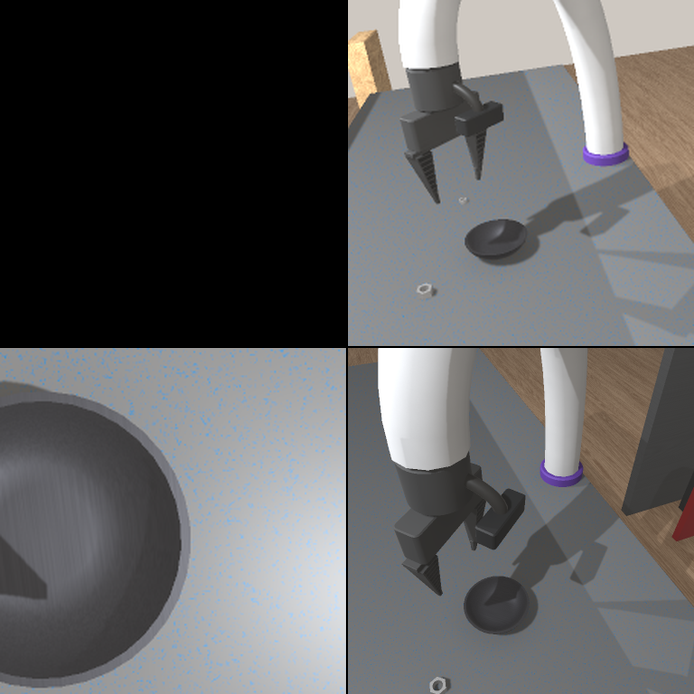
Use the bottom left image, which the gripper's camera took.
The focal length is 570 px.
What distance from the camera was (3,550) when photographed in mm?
195

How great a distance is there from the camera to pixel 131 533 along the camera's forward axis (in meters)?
0.200

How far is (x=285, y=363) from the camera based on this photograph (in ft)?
0.687

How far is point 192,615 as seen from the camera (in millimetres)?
213

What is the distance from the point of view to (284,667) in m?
0.220

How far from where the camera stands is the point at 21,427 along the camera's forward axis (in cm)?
18.4
